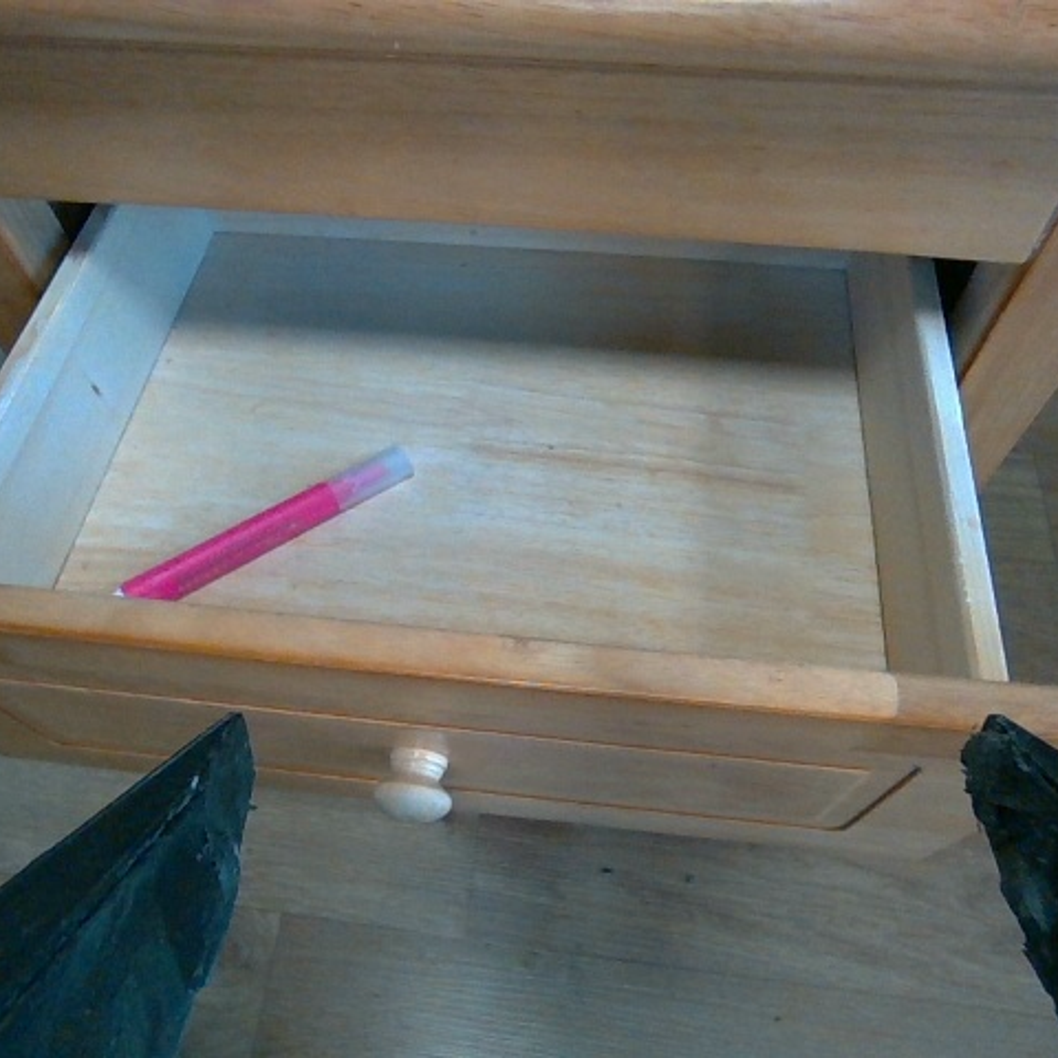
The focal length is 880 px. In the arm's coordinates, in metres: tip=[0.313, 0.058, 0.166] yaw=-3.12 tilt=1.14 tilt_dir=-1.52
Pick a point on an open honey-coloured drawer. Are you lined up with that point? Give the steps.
Open honey-coloured drawer: pixel (479, 662)
Where the gripper would land if it went straight down: (574, 1004)
Offset right in the picture ≈ -0.024 m
Offset up in the picture ≈ 0.060 m
Picture right, in the arm's axes = (cos(yaw), sin(yaw)) = (cos(-3.12), sin(-3.12)) = (-1.000, -0.022)
Picture up, in the arm's axes = (-sin(yaw), cos(yaw)) = (0.022, -1.000)
Move = offset right * picture right + offset up * picture up = -0.024 * (-1.000, -0.022) + 0.060 * (0.022, -1.000) = (0.025, -0.059) m
Target = tip + move = (0.313, 0.058) + (0.025, -0.059) = (0.338, -0.001) m
Distance to move = sqrt(0.025^2 + (-0.059)^2) = 0.064 m
Lined up (within 0.02 m)? 0.064 >= 0.02, so no
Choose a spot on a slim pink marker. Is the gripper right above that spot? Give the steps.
Slim pink marker: pixel (270, 523)
Where the gripper would land if it went straight down: (574, 1004)
Offset right in the picture ≈ -0.119 m
Offset up in the picture ≈ 0.169 m
Picture right, in the arm's axes = (cos(yaw), sin(yaw)) = (cos(-3.12), sin(-3.12)) = (-1.000, -0.022)
Picture up, in the arm's axes = (-sin(yaw), cos(yaw)) = (0.022, -1.000)
Move = offset right * picture right + offset up * picture up = -0.119 * (-1.000, -0.022) + 0.169 * (0.022, -1.000) = (0.123, -0.166) m
Target = tip + move = (0.313, 0.058) + (0.123, -0.166) = (0.436, -0.108) m
Distance to move = sqrt(0.123^2 + (-0.166)^2) = 0.207 m
Lined up (within 0.02 m)? 0.207 >= 0.02, so no
